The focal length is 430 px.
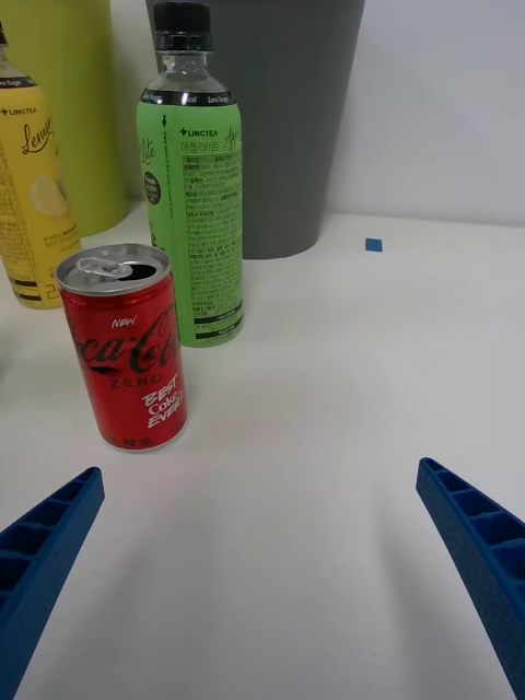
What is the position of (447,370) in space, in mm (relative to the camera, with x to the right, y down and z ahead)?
(136, 14, 311)

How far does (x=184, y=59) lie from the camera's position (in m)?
0.233

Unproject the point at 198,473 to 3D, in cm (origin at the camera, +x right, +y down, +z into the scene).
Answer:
(-3.4, 6.7, 23.3)

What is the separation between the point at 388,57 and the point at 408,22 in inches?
1.38

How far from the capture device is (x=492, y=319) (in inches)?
14.56

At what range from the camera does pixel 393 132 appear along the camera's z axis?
53.2cm

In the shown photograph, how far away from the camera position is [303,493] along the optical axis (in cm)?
22.4

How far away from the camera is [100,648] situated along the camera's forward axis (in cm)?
16.5

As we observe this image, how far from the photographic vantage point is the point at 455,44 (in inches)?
18.57

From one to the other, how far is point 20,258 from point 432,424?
0.328 metres

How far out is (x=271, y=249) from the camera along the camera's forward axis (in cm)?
45.4

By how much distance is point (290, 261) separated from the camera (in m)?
0.457

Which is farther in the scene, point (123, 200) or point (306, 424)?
point (123, 200)

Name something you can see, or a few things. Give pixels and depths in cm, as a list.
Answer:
- red can [125, 350]: 19.9 cm

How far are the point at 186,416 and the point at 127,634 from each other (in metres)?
0.119

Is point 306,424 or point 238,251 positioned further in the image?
point 238,251

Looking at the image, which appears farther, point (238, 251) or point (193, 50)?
point (238, 251)

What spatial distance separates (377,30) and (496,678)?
573 millimetres
